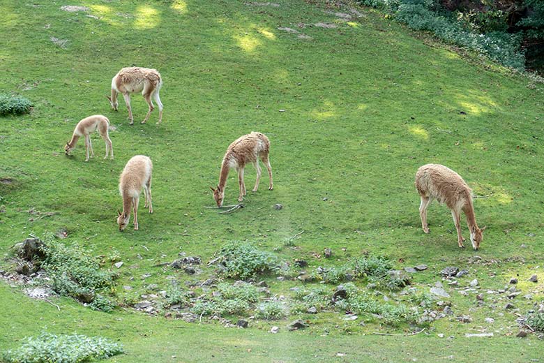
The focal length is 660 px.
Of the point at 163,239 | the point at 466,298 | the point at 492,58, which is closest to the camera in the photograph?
the point at 466,298

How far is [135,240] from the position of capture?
15.0 m

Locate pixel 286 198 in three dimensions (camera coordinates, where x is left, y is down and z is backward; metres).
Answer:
(-0.38, 0.45, -17.48)

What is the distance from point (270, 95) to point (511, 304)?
14163 millimetres

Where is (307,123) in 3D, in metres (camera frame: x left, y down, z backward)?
(-1.22, -1.99, -22.64)

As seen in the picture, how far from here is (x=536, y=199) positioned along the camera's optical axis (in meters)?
18.0

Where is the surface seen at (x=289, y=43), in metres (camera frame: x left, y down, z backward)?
(-0.77, -5.99, -28.86)

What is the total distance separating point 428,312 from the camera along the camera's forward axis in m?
12.0

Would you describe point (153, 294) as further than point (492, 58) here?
No

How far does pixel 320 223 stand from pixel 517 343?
6481mm

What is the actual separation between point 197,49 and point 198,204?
12.3 m

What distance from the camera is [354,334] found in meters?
11.1

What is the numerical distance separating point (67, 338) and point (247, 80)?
1704cm

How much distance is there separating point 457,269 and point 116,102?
12.9m

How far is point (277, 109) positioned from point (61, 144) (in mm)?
7645

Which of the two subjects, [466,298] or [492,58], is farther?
[492,58]

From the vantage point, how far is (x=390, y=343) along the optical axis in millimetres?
10625

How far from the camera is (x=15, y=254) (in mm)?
13242

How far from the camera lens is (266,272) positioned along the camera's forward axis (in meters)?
13.7

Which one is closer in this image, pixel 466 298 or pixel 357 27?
pixel 466 298

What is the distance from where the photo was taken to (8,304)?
10891mm

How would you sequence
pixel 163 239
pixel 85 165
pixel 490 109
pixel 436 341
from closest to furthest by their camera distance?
pixel 436 341, pixel 163 239, pixel 85 165, pixel 490 109

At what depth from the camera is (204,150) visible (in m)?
20.2
